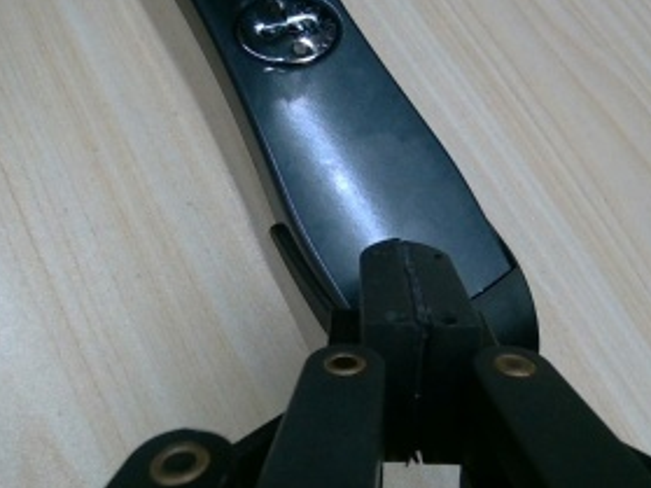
> Distance of the glossy black belt seen at <353, 159> from the lens?
1) 23 mm
2) 71 mm
3) 125 mm
4) 40 mm
3) 125 mm
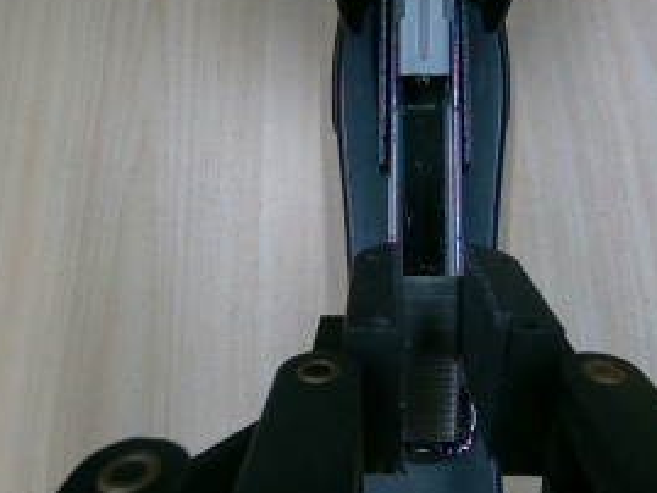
> Distance of the grey staple strip seen at <431, 386> from the lens?
1) 30 mm
2) 55 mm
3) 102 mm
4) 16 mm
3) 102 mm
